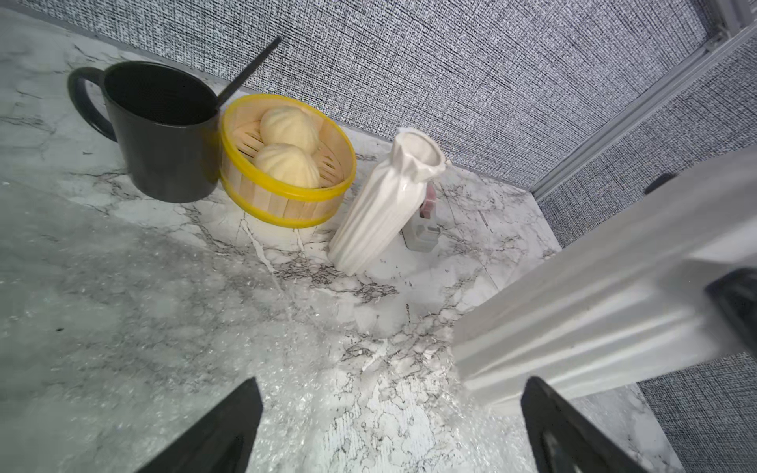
Compared with the jaws, the black mug seen at column 164, row 135 is off to the left.
Compared with the jaws, the grey tape dispenser seen at column 421, row 233 is off to the right.
Compared with the jaws, the yellow steamer basket seen at column 286, row 201 is off to the left.
In the pointing direction, the distance still to close between the jaws and the yellow steamer basket seen at column 286, row 201 is 22 cm.
In gripper coordinates, the offset from the fingertips to the small vase seen at column 381, row 204 is 0 cm to the left, 0 cm up and 18 cm forward.
On the wrist cam picture, the black mug seen at column 164, row 135 is away from where the fingers aim, vertically, by 6 cm up.
